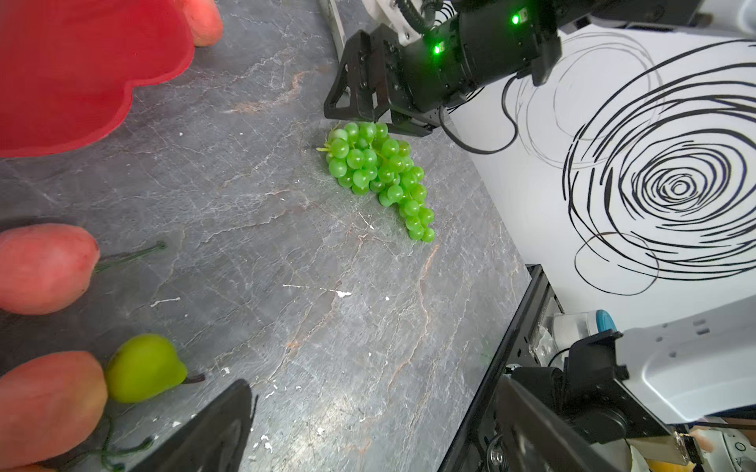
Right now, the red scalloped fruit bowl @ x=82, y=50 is 28 cm from the gripper tips.
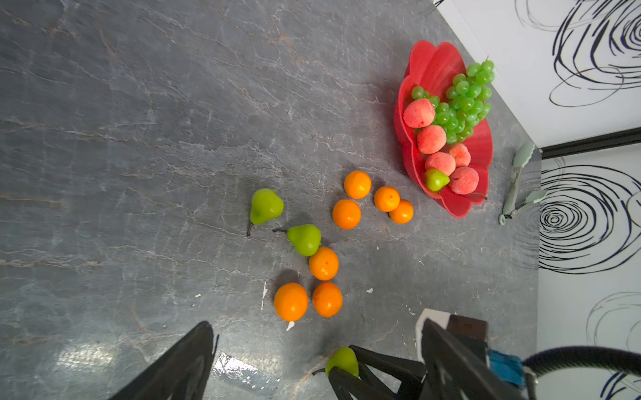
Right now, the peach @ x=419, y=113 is 32 cm from the gripper tips.
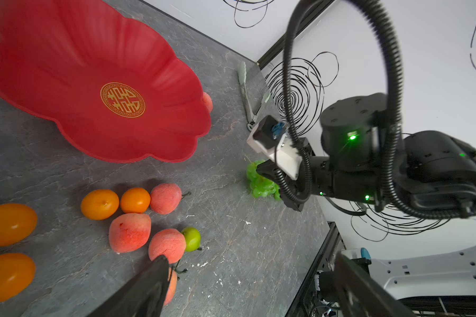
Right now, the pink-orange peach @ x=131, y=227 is 17 cm from the gripper tips.
